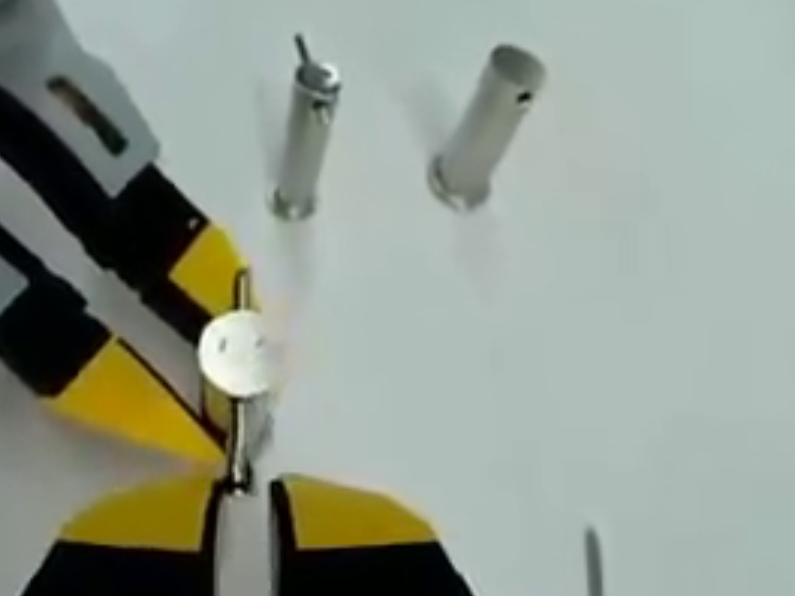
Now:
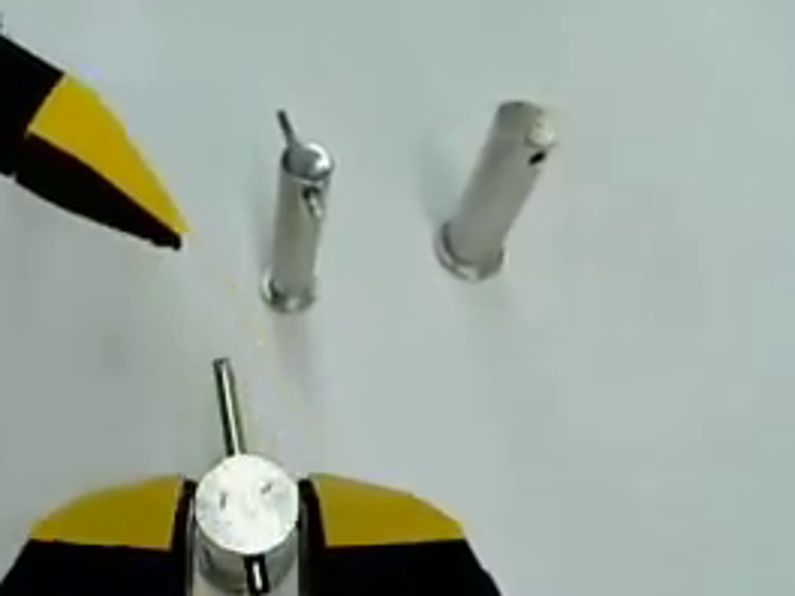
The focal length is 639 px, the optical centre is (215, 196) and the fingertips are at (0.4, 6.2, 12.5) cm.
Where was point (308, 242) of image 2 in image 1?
[315, 153]
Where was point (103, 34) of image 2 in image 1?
out of view
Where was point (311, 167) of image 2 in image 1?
[322, 82]
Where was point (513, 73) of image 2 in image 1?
[510, 25]
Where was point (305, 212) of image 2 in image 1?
[314, 122]
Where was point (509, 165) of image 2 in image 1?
[500, 105]
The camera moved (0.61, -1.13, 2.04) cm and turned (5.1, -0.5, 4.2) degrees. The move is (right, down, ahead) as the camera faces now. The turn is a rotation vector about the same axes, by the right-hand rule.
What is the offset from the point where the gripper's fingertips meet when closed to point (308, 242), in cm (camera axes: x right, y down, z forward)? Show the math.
Match in image 1: (315, 153)
Lens distortion: small
Corrected for the turn = (315, 153) rotated by (-5.1, 0.5, -4.2) degrees = (319, 202)
Parallax in y = 202 - 242 = -40 px
Pixels from centre = 202 - 196 = 6 px
Depth = (focal length * move down - pixels from centre * move ahead) / parallax = (639 * (-1.13) - 6 * 2.04) / (-40) = (-722.07 - 12.24) / (-40) = -734.31 / (-40) = 18.4 cm
Right of the camera = (x - centre x) * depth / focal length = (308 - 215) * 18.4 / 639 = 2.7 cm
Down from the camera = (y - centre y) * depth / focal length = (242 - 196) * 18.4 / 639 = 1.3 cm
Offset = (right, down, depth) - fingertips = (2.7, 1.3, 18.4) - (0.4, 6.2, 12.5) = (2.3, -4.9, 5.9) cm
Between the fingers? no
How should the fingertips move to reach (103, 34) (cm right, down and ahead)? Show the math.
Match in image 1: out of view, so can't triangulate
Estimated depth ≈ 30.2 cm
Right of the camera ≈ -5.5 cm
Down from the camera ≈ -7.9 cm
Offset = (right, down, depth) - fingertips = (-5.5, -7.9, 30.2) - (0.4, 6.2, 12.5) = (-5.9, -14.1, 17.7) cm
Between the fingers? no
